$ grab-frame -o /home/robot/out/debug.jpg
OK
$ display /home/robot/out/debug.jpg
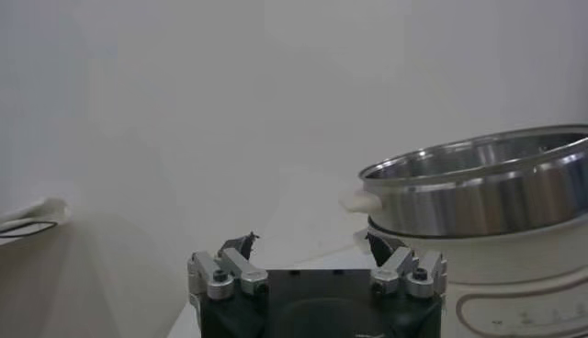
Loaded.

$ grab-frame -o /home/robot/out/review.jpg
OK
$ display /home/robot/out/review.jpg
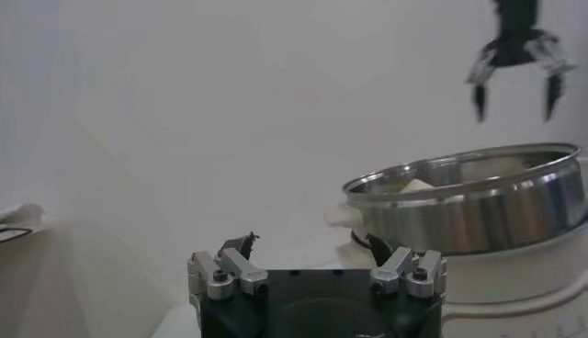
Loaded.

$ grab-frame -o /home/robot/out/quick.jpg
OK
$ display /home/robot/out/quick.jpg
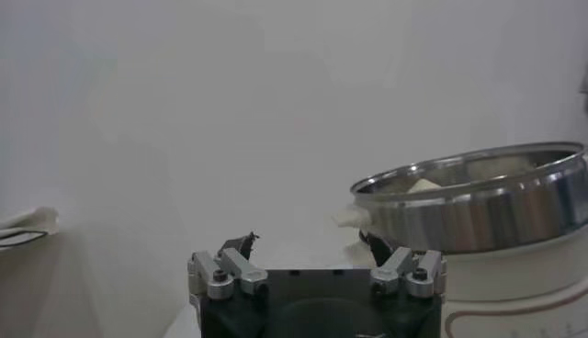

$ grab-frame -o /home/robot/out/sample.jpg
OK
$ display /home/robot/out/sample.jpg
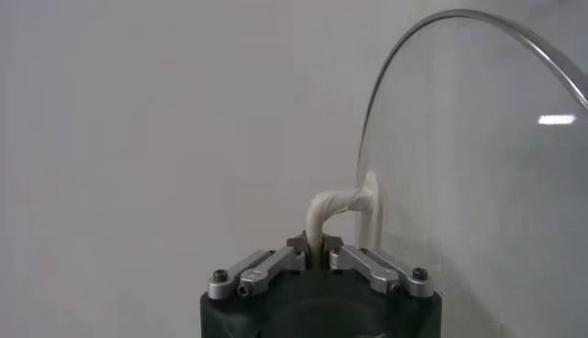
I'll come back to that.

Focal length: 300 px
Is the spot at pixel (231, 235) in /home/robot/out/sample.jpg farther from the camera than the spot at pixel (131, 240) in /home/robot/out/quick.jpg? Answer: no
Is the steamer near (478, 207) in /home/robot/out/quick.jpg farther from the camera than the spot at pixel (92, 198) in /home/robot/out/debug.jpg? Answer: no
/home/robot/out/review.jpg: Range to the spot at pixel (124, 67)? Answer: roughly 640 mm
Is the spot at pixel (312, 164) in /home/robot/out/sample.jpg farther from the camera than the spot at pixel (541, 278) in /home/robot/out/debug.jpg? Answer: yes
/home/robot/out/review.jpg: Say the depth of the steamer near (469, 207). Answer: roughly 295 mm
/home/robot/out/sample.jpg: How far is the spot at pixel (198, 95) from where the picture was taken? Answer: roughly 431 mm
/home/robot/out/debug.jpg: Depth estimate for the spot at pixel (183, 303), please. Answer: roughly 721 mm
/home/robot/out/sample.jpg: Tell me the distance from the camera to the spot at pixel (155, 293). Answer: roughly 444 mm
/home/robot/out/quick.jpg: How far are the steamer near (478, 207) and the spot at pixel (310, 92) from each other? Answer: roughly 491 mm
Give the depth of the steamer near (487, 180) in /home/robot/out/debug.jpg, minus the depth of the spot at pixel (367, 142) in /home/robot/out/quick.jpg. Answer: -441 mm
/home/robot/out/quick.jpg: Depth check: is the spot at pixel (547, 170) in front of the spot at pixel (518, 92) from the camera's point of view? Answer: yes
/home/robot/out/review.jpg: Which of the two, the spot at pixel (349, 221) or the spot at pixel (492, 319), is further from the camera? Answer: the spot at pixel (349, 221)
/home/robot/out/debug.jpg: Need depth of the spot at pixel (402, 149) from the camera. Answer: roughly 749 mm
